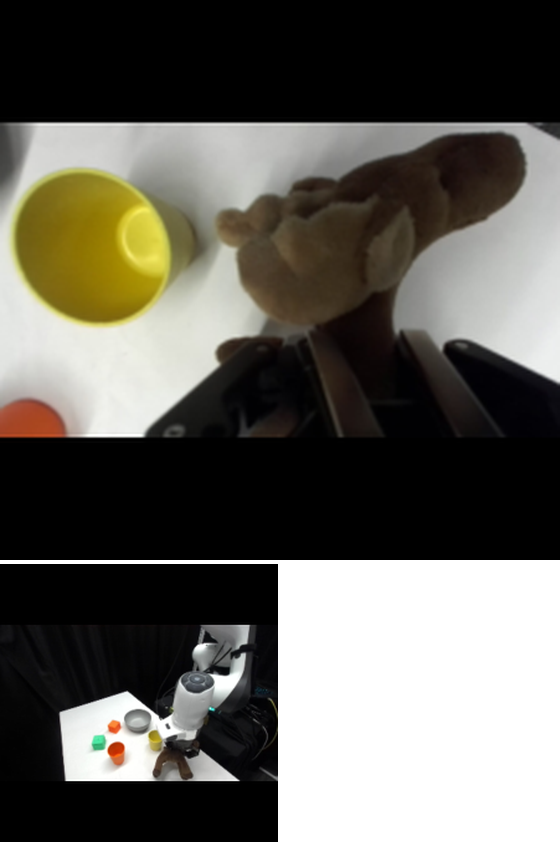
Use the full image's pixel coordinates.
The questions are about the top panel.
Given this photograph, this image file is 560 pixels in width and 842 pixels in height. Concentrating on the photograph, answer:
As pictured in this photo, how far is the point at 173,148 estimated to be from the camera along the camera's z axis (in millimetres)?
208

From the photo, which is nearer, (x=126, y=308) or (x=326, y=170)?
(x=126, y=308)

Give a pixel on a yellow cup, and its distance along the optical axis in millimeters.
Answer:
(93,243), 193 millimeters

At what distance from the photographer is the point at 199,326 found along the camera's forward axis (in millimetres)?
233

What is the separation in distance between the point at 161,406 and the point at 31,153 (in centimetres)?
20.8

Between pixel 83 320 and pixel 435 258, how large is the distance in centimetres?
22.8

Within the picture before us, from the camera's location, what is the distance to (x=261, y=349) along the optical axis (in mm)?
110

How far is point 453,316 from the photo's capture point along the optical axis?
0.756 feet

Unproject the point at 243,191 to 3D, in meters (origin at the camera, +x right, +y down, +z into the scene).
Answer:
(-0.026, -0.065, 0.213)

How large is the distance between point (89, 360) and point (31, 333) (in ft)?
0.16

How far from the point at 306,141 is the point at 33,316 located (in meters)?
0.24

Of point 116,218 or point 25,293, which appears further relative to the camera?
point 25,293

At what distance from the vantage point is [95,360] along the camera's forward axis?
0.24 m

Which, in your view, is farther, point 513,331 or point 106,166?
point 513,331

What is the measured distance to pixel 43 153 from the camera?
20.9 centimetres

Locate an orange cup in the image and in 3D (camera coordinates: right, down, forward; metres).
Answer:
[25, 418], at (-0.193, 0.103, 0.229)

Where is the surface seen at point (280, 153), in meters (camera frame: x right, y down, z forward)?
(0.000, -0.090, 0.208)

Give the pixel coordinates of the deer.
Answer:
[363,239]

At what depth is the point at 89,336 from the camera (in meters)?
0.23

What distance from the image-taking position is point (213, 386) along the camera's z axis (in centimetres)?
9.2
